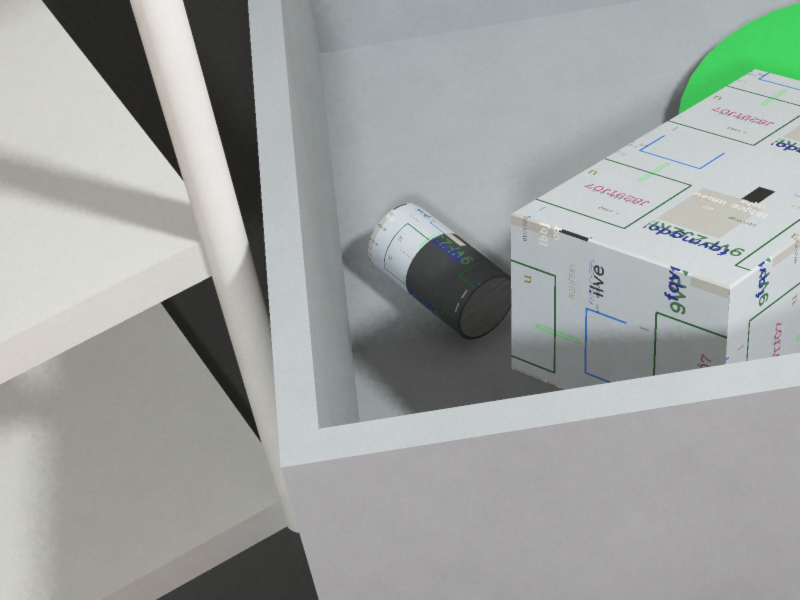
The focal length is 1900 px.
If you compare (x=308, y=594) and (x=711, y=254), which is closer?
(x=711, y=254)

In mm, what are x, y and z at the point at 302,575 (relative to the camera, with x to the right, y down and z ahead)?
(-39, 109, 754)

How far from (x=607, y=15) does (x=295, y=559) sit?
34.2 centimetres

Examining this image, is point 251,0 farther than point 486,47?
No

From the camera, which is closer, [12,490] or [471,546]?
[471,546]

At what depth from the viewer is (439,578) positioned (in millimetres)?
625

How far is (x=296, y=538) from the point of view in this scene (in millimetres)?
766

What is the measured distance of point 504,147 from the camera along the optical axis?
89.5 centimetres

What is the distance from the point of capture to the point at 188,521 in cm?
75.7

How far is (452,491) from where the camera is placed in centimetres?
59.1

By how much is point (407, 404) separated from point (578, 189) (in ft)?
0.47

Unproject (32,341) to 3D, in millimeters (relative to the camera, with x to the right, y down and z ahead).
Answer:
(-122, 14, 634)

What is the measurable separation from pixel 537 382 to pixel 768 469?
0.684ft

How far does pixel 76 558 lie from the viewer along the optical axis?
75.2 centimetres

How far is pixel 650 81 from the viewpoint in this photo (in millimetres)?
913

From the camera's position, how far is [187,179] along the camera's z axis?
2.040 feet

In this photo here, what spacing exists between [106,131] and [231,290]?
0.266 feet
